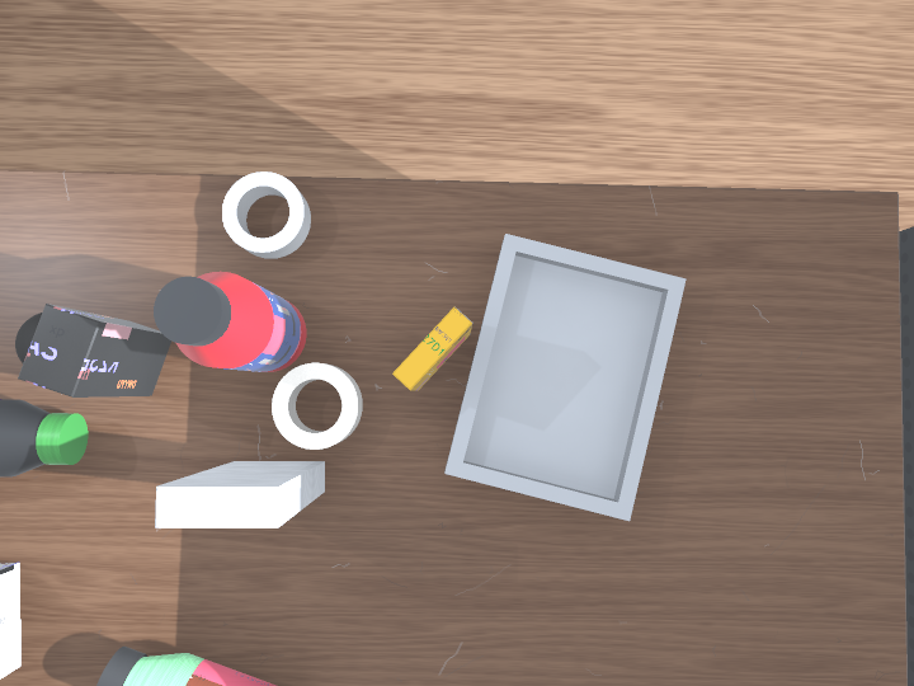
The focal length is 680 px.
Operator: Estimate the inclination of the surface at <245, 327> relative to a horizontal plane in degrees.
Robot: 66
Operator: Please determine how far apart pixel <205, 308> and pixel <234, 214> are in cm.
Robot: 13.1
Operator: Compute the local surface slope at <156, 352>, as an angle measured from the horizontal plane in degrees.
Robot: 90
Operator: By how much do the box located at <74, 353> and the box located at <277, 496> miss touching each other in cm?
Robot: 6.6
